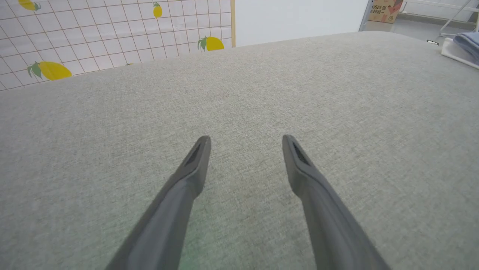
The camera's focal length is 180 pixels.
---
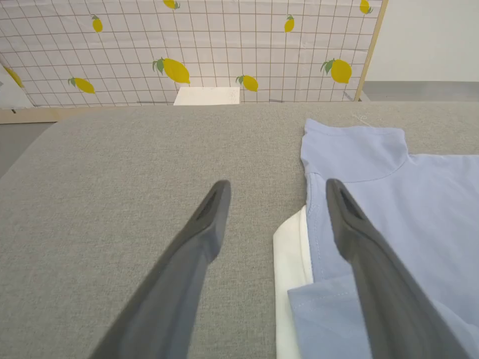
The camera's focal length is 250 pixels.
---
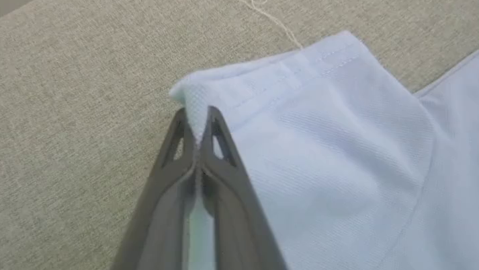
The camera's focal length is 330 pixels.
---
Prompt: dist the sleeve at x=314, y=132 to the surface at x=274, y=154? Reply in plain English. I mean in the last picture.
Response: Close to 2.4cm.

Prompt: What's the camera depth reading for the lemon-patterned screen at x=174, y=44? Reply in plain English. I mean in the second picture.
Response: Maybe 78.5cm.

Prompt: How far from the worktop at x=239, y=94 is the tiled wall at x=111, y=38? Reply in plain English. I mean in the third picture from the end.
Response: Roughly 67.9cm.

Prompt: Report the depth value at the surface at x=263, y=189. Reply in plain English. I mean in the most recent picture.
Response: That's 15.0cm.

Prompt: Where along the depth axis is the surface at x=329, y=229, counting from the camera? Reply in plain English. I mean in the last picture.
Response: That's 16.1cm.

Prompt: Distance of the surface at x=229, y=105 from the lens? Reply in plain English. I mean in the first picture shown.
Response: Looks like 17.4cm.

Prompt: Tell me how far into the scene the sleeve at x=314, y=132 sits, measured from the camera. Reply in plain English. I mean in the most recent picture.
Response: About 16.7cm.

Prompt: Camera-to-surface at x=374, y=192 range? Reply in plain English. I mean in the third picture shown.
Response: 16.7cm.

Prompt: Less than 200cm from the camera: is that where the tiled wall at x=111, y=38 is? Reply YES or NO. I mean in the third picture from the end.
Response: YES.

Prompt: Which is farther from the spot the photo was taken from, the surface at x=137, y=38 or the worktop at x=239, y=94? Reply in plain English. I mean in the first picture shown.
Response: It's the surface at x=137, y=38.

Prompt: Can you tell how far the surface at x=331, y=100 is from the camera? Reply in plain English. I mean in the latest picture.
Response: It's roughly 17.3cm from the lens.

